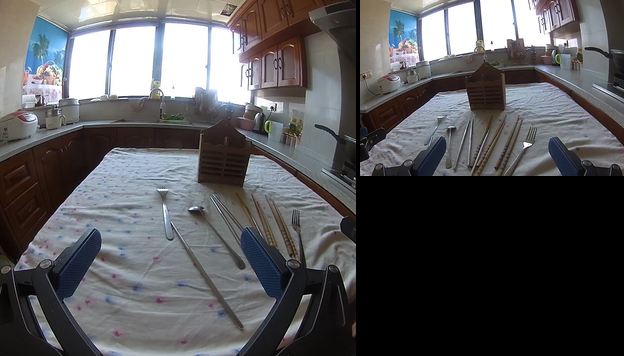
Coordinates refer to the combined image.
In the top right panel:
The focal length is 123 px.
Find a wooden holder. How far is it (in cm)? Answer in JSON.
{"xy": [487, 92], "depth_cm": 45.9}
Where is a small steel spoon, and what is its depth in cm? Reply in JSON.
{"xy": [449, 145], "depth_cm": 29.1}
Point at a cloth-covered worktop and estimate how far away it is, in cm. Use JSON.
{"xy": [563, 104], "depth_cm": 44.0}
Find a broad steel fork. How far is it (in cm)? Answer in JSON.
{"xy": [522, 152], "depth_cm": 24.7}
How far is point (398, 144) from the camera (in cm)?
28.2
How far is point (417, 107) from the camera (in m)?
1.251
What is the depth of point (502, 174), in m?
0.197
